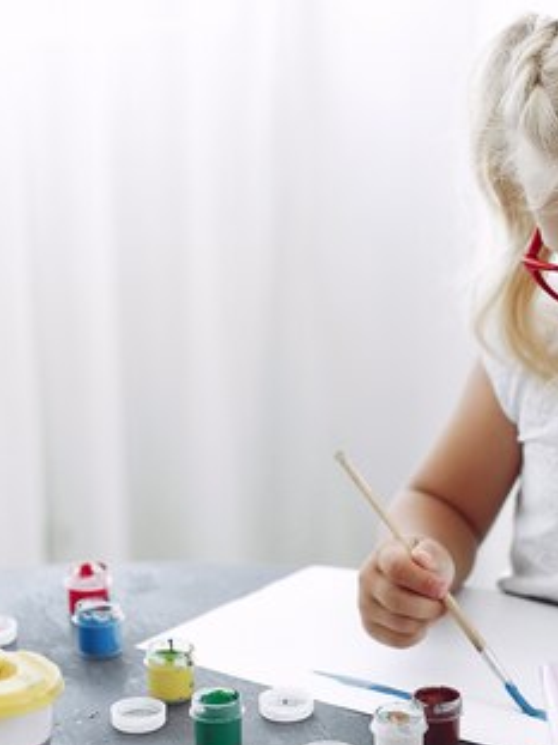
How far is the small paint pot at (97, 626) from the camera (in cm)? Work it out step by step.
Edges: (97, 599), (97, 660)
True size ≈ 4.0 cm
Apparent size = 660 − 599 = 61 px
Focal length ≈ 1490 px
Depth = focal length × true size / apparent size = 1490 × 4.0 / 61 = 97.7 cm
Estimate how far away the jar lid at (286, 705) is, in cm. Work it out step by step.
Edges: (257, 704), (315, 704)
True size ≈ 3.5 cm
Apparent size = 315 − 257 = 58 px
Depth = focal length × true size / apparent size = 1490 × 3.5 / 58 = 89.9 cm
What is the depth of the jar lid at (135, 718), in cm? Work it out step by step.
Edges: (109, 715), (167, 715)
True size ≈ 3.4 cm
Apparent size = 167 − 109 = 58 px
Depth = focal length × true size / apparent size = 1490 × 3.4 / 58 = 87.3 cm
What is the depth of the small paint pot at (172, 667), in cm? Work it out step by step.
Edges: (170, 637), (170, 705)
True size ≈ 4.2 cm
Apparent size = 705 − 637 = 68 px
Depth = focal length × true size / apparent size = 1490 × 4.2 / 68 = 92.0 cm
